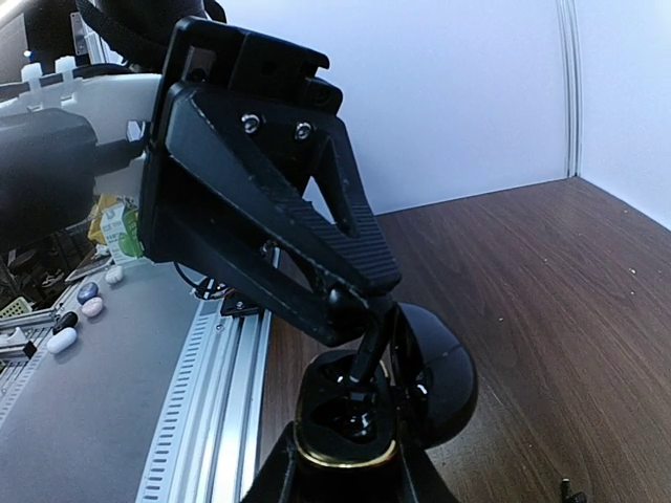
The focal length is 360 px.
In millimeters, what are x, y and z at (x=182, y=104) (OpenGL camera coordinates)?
(-47, 44, -94)

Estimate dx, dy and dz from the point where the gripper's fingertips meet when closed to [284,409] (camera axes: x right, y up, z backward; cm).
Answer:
(-6.0, -11.3, -25.2)

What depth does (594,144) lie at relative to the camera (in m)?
0.643

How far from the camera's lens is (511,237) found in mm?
543

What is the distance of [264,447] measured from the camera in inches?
11.98

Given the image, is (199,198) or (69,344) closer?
(199,198)

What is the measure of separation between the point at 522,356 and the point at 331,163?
1.077 feet

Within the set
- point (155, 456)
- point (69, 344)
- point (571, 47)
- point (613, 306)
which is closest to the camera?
point (155, 456)

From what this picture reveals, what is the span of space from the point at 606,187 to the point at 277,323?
750mm

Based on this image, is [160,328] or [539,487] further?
[160,328]

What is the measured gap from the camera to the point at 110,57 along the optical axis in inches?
21.97

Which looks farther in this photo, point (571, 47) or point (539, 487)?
point (571, 47)

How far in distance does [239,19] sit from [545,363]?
721 mm

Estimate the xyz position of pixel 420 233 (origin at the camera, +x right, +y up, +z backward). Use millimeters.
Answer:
(141, 28, -614)

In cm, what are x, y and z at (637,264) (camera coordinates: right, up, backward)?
(44.6, -2.3, -40.3)

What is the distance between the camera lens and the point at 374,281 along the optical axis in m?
0.087

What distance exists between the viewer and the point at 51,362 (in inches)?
18.19

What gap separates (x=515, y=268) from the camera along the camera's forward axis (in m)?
0.469

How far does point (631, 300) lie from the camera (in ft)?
1.153

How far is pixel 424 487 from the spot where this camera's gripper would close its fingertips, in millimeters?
36

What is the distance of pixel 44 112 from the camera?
73 millimetres

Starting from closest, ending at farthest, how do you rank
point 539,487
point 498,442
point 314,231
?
point 314,231 < point 539,487 < point 498,442

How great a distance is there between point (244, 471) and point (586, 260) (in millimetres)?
523

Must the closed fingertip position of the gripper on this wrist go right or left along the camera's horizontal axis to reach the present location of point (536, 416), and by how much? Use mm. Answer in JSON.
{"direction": "right", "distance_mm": 181}

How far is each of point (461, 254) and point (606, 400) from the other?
317mm

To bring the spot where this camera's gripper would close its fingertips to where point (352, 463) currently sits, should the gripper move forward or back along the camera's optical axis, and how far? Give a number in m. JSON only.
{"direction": "back", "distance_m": 0.030}

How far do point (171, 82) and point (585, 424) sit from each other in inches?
15.20
